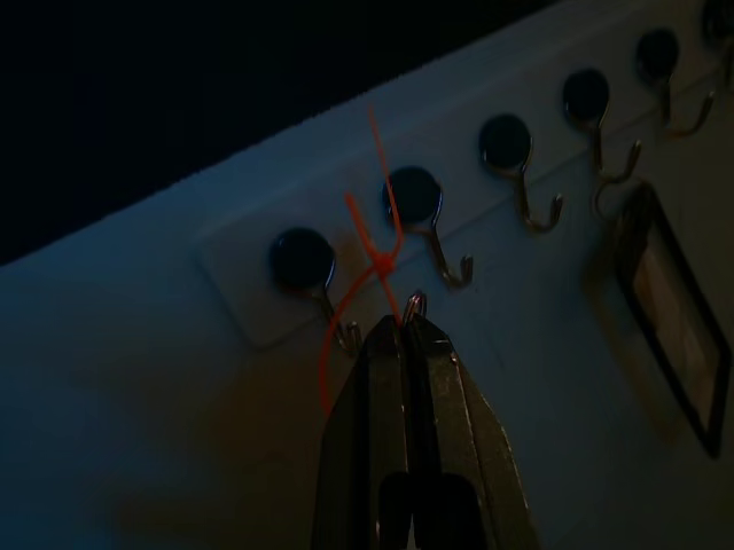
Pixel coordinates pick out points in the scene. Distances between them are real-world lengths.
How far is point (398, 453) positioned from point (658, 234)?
0.179m

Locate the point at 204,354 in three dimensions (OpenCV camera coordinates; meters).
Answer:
(-0.048, 0.023, 0.134)

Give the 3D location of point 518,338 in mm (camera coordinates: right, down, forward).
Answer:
(57, 23, 171)

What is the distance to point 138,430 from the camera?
128mm

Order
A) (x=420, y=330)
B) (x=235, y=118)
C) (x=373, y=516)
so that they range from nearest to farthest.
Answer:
(x=373, y=516), (x=420, y=330), (x=235, y=118)

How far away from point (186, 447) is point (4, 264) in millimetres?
70

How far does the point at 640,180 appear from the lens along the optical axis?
0.627 ft

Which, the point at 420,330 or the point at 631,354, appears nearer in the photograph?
the point at 420,330

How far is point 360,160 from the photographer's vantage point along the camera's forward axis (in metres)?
0.149

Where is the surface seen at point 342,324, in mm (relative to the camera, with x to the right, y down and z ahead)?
(-8, 16, 146)

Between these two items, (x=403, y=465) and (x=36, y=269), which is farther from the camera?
(x=36, y=269)

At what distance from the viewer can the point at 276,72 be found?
0.142 m

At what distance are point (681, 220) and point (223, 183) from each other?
0.641 ft

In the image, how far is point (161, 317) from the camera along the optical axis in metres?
0.130

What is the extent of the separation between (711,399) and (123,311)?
24.0 centimetres

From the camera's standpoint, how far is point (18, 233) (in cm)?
12.1

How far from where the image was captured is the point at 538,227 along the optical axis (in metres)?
0.172

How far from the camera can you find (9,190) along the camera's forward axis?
12.0 centimetres

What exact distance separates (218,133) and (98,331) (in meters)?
0.066

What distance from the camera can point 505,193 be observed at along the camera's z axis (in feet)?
0.545

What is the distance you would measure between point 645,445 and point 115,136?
236 mm

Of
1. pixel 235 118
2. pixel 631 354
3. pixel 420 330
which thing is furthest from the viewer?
pixel 631 354

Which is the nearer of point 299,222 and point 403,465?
point 403,465
